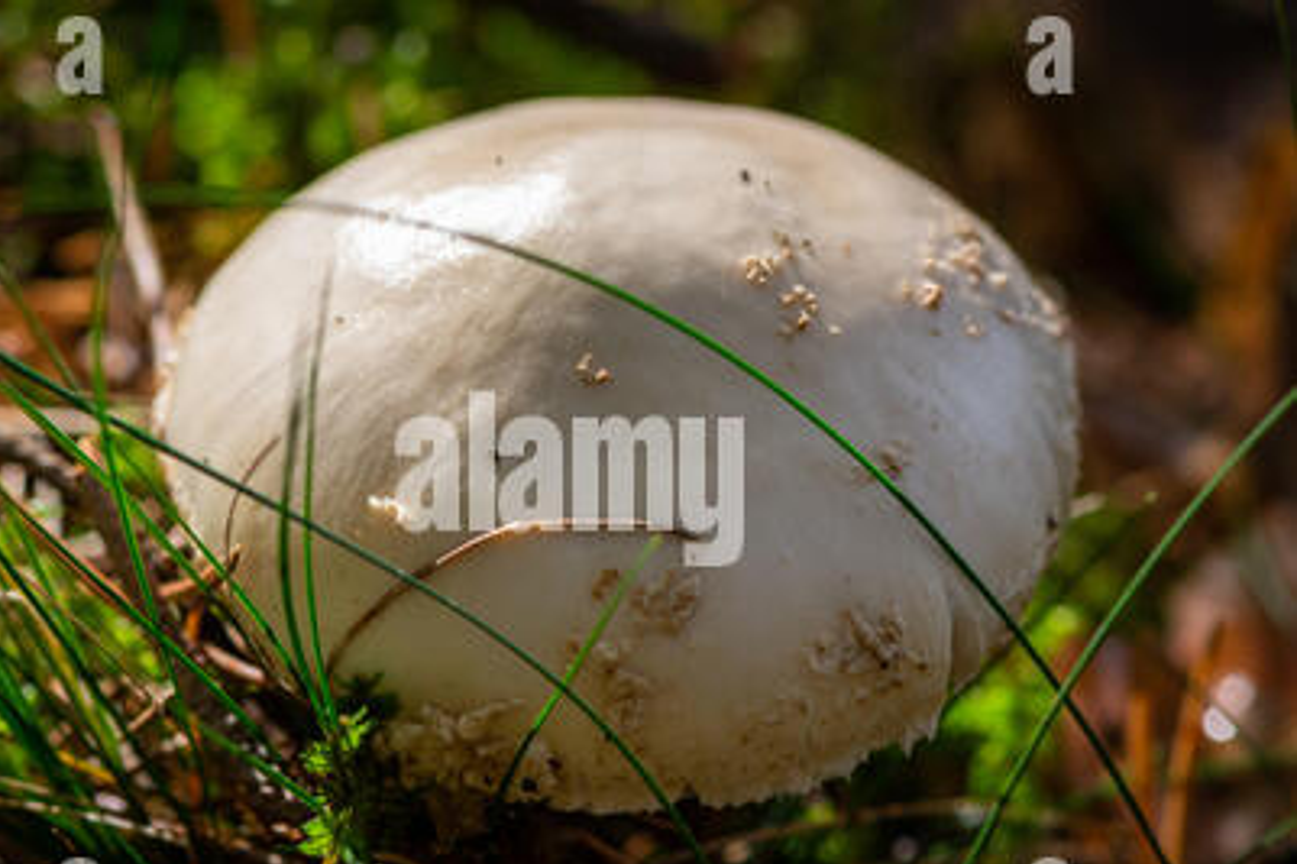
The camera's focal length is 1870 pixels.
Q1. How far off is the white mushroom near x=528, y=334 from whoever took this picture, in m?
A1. 0.181m.

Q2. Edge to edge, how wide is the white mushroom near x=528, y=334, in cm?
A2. 8.8cm.

